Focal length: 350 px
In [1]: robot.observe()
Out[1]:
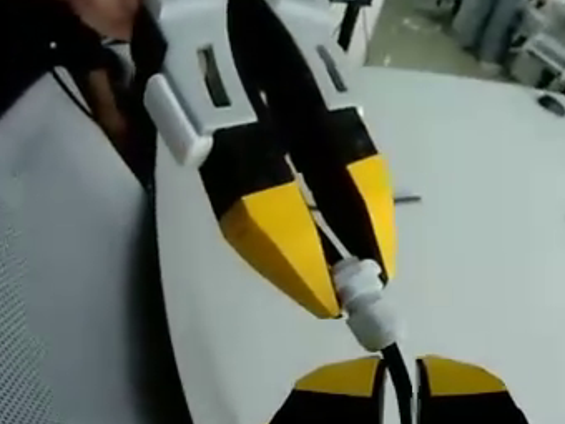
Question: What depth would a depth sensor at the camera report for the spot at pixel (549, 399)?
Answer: 0.238 m

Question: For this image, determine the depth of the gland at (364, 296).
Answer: 0.106 m

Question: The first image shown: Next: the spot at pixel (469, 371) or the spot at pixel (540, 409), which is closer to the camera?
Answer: the spot at pixel (469, 371)

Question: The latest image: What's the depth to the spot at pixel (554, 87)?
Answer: 2.108 m

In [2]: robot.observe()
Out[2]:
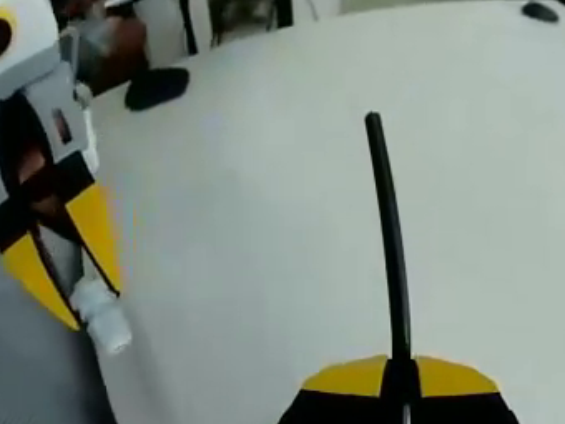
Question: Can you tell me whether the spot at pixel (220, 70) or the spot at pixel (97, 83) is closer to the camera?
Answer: the spot at pixel (220, 70)

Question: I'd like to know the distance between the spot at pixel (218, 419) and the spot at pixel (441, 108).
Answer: 0.398 m

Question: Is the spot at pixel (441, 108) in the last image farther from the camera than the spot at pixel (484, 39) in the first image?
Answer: nope

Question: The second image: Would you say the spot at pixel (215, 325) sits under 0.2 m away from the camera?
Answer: nope

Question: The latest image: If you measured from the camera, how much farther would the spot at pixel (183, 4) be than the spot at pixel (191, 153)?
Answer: 0.865 m

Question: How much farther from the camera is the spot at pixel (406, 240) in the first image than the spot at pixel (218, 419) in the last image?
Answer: 0.152 m

